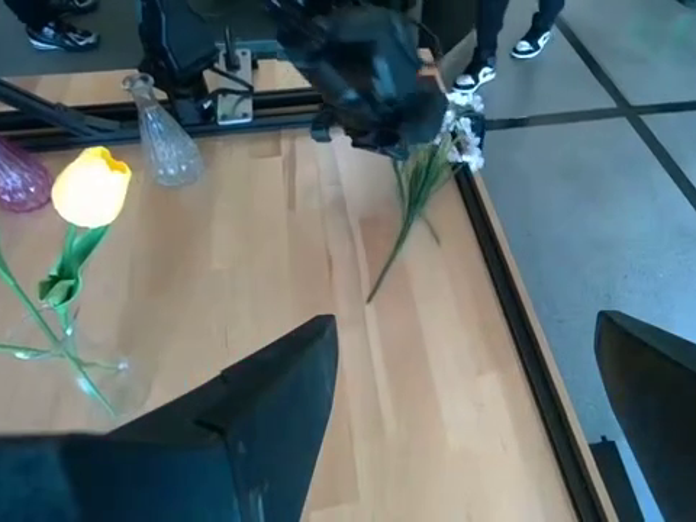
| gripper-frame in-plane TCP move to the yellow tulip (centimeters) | 19 to the left, 0 up |
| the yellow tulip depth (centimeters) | 26 |
